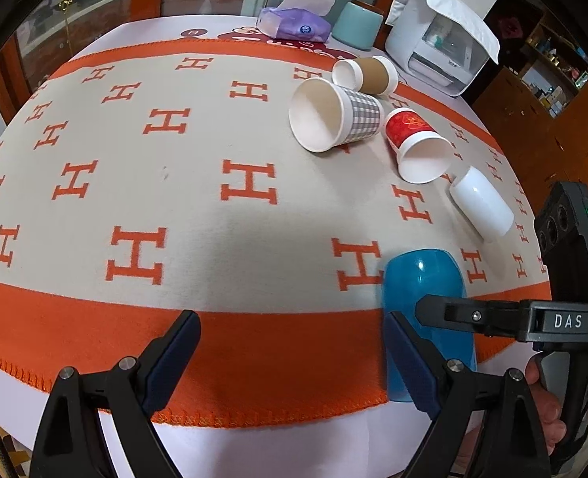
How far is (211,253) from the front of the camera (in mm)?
163

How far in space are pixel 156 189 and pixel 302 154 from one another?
5.40 inches

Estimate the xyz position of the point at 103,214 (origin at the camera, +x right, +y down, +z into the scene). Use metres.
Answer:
(-0.151, -0.021, 0.150)

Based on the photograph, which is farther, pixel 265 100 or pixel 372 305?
pixel 265 100

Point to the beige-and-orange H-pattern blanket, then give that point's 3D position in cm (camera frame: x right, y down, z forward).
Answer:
[210, 169], at (-7.0, -6.0, 19.2)

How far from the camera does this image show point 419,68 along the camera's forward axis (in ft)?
1.524

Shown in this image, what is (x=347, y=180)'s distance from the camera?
227 millimetres

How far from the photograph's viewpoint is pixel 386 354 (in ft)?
0.537

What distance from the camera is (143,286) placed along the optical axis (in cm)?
13.9

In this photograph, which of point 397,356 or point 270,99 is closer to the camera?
point 397,356

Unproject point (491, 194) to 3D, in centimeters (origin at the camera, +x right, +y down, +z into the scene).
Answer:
(24.6, -5.9, 22.7)

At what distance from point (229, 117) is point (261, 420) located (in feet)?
0.876

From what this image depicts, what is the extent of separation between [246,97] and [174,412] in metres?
0.307

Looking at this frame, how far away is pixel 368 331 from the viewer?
0.169 metres

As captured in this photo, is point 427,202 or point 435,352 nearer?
point 435,352

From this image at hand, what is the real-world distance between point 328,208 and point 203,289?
0.397 ft

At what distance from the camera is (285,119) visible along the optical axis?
0.245 meters

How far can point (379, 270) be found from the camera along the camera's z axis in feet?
0.635
